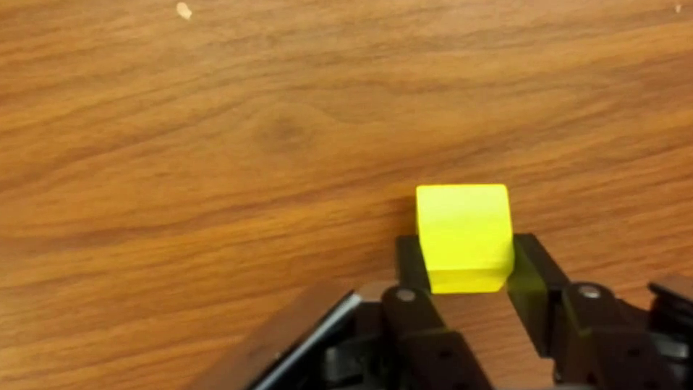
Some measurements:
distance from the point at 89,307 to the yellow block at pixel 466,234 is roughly 13.8 centimetres
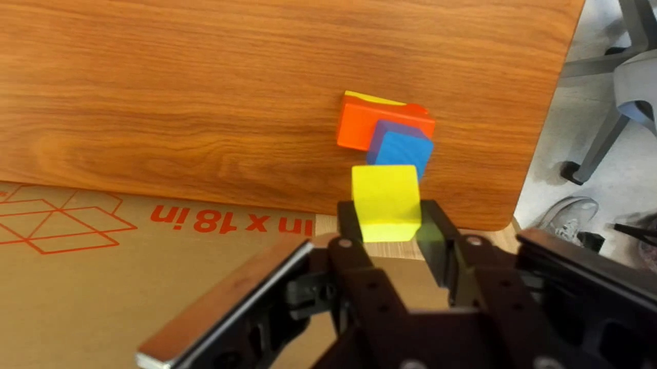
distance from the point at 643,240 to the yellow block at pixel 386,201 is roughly 143.0 centimetres
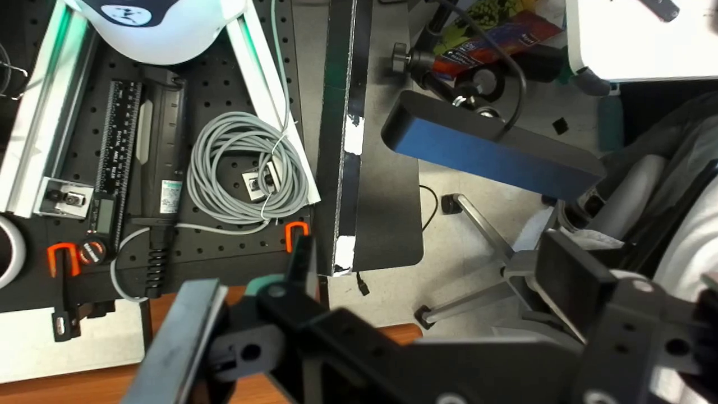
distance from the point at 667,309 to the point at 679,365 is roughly 1.7 centimetres
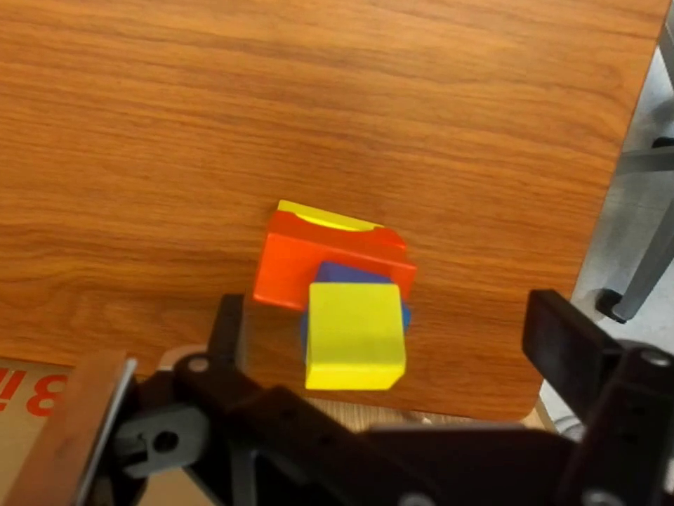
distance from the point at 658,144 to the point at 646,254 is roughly 22.1 centimetres
